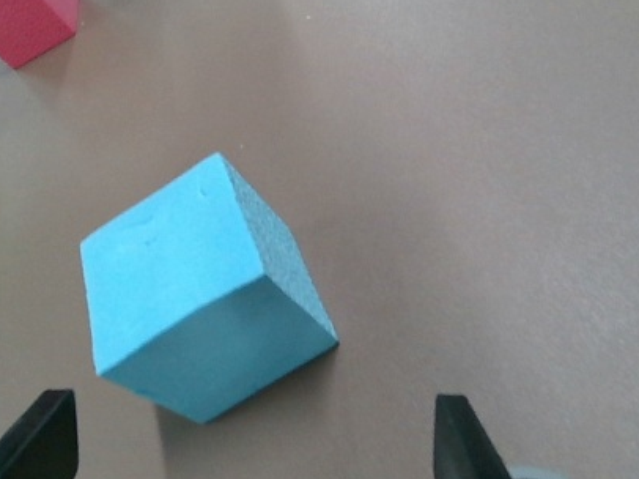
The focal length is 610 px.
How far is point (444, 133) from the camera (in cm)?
25.7
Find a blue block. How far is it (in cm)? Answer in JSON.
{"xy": [205, 308], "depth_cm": 18.7}
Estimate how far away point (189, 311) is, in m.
0.187
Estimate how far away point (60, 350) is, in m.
0.282
